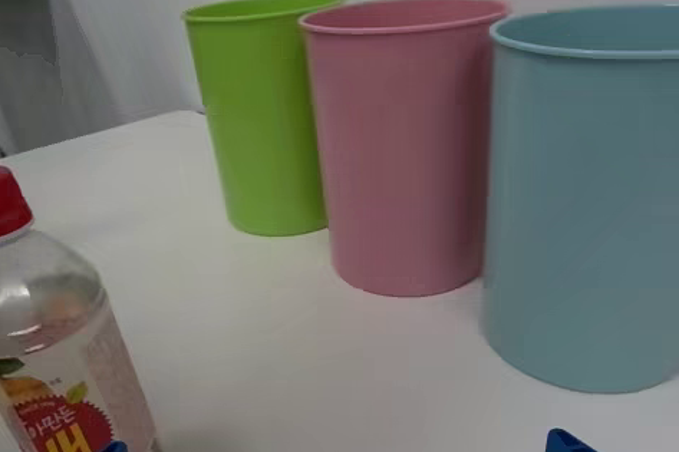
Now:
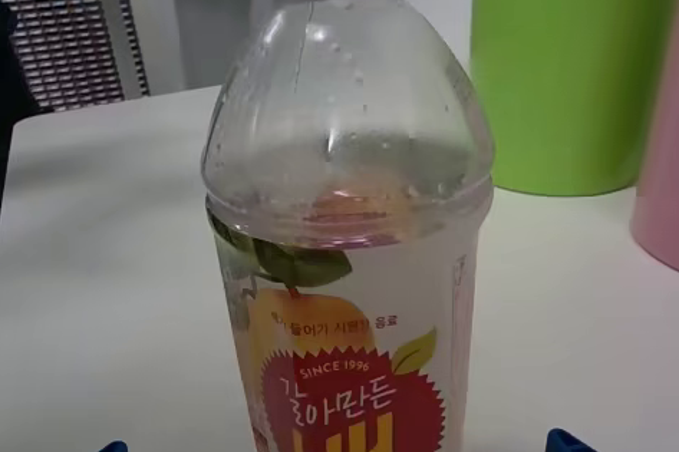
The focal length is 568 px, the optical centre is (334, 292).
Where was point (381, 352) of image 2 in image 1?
[58, 395]
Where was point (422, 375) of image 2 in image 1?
[86, 402]
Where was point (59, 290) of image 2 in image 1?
out of view
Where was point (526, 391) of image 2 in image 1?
[233, 389]
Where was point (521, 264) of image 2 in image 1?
[250, 297]
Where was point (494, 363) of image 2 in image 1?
[216, 374]
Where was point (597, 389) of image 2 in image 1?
[277, 379]
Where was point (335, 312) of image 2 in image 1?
[25, 382]
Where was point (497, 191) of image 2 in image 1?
[247, 237]
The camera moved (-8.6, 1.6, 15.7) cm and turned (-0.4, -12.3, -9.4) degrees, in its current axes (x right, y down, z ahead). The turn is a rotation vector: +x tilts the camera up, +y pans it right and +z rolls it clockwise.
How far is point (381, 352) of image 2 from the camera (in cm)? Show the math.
In image 1: (58, 395)
Lens distortion: small
Without the rotation = (58, 395) rotated by (0.4, 12.3, 9.4) degrees = (185, 350)
Parallax in x = 185 - 381 = -196 px
Pixels from centre = 185 - 334 = -149 px
Depth = (focal length * move right - pixels from centre * move ahead) / parallax = (568 * (-8.6) - (-149) * 15.7) / (-196) = (-4884.8 - (-2339.3)) / (-196) = -2545.5 / (-196) = 13.0 cm
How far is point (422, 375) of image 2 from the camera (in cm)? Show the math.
In image 1: (86, 402)
Lens distortion: small
Without the rotation = (86, 402) rotated by (0.4, 12.3, 9.4) degrees = (207, 361)
Parallax in x = 207 - 422 = -215 px
Pixels from centre = 207 - 334 = -127 px
Depth = (focal length * move right - pixels from centre * move ahead) / parallax = (568 * (-8.6) - (-127) * 15.7) / (-215) = (-4884.8 - (-1993.9)) / (-215) = -2890.9 / (-215) = 13.4 cm
